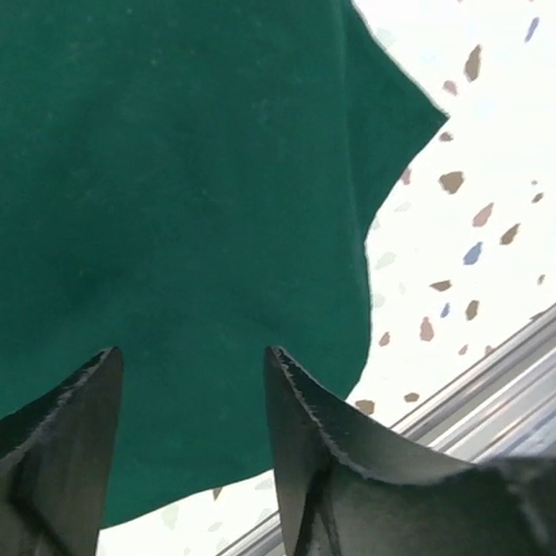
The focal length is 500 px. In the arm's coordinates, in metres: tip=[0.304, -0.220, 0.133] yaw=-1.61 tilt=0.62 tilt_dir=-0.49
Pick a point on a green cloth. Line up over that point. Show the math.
Green cloth: at (143, 156)
Spot straight below the gripper: (149, 279)
Error right in the picture ~ -0.002 m
Error up in the picture ~ 0.052 m
Picture right, in the arm's axes = (cos(yaw), sin(yaw)) = (cos(-1.61), sin(-1.61)) = (-0.039, -0.999)
Picture up, in the arm's axes = (-sin(yaw), cos(yaw)) = (0.999, -0.039)
Move = error right * picture right + error up * picture up = -0.002 * (-0.039, -0.999) + 0.052 * (0.999, -0.039) = (0.052, 0.000) m
Goal = tip + move = (0.304, -0.220) + (0.052, 0.000) = (0.356, -0.220) m
Distance to move = sqrt(0.052**2 + 0.000**2) = 0.052 m
Lined up before moving (within 0.02 m)? 0.052 >= 0.02, so no
